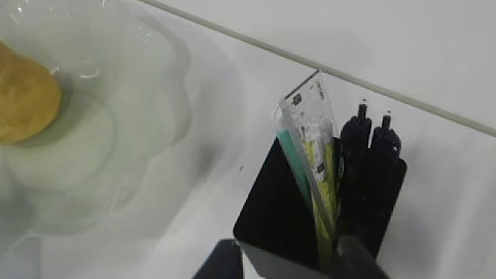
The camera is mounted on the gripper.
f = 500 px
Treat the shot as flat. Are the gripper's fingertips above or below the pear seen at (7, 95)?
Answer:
The gripper's fingertips appear below the pear seen at (7, 95) in the shot.
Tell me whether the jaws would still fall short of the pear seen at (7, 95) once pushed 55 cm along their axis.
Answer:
no
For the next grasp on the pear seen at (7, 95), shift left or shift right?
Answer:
Confirmed: left.
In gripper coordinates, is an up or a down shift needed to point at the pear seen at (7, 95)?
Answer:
Shift down.
